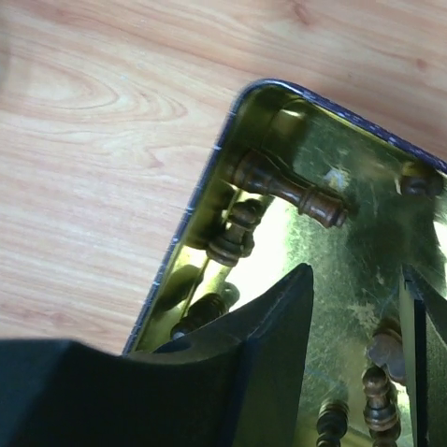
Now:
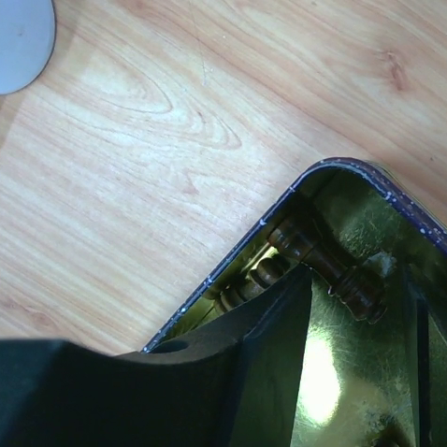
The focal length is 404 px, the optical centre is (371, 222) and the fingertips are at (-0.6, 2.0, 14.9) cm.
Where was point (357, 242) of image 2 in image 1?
[310, 167]
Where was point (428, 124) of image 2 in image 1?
[339, 47]
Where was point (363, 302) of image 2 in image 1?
[323, 217]
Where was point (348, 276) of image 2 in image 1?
[307, 194]
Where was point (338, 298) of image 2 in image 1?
[307, 217]
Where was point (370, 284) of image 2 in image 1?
[329, 197]
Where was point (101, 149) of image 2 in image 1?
[66, 151]
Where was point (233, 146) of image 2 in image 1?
[181, 114]
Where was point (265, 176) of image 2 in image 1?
[215, 132]
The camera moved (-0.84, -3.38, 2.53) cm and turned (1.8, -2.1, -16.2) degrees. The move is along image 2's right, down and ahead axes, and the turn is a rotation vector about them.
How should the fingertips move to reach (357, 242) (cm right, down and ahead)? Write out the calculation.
Same point in image 1: (310, 167)
Lens distortion: small
Corrected for the turn = (310, 167) rotated by (-1.8, 2.1, 16.2) degrees = (341, 167)
Parallax in y = 167 − 242 = -75 px
Pixels from centre = 167 − 222 = -55 px
Depth = (focal length × move down − pixels from centre × move ahead) / parallax = (404 × (-3.38) − (-55) × 2.53) / (-75) = (-1365.52 − (-139.15)) / (-75) = -1226.37 / (-75) = 16.4 cm
Right of the camera = (x − centre x) × depth / focal length = (357 − 371) × 16.4 / 404 = -0.6 cm
Down from the camera = (y − centre y) × depth / focal length = (242 − 222) × 16.4 / 404 = 0.8 cm
Offset = (right, down, depth) − fingertips = (-0.6, 0.8, 16.4) − (-0.6, 2.0, 14.9) = (0.0, -1.2, 1.5) cm
Is that point where the fingertips would close? no
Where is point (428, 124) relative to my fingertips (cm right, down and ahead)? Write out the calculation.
Same point in image 1: (339, 47)
Lens distortion: small
Corrected for the turn = (339, 47) rotated by (-1.8, 2.1, 16.2) degrees = (402, 62)
Parallax in y = 62 − 124 = -62 px
Pixels from centre = 62 − 222 = -160 px
Depth = (focal length × move down − pixels from centre × move ahead) / parallax = (404 × (-3.38) − (-160) × 2.53) / (-62) = (-1365.52 − (-404.8)) / (-62) = -960.72 / (-62) = 15.5 cm
Right of the camera = (x − centre x) × depth / focal length = (428 − 371) × 15.5 / 404 = 2.2 cm
Down from the camera = (y − centre y) × depth / focal length = (124 − 222) × 15.5 / 404 = -3.8 cm
Offset = (right, down, depth) − fingertips = (2.2, -3.8, 15.5) − (-0.6, 2.0, 14.9) = (2.8, -5.8, 0.6) cm
Is that point where the fingertips would close? no
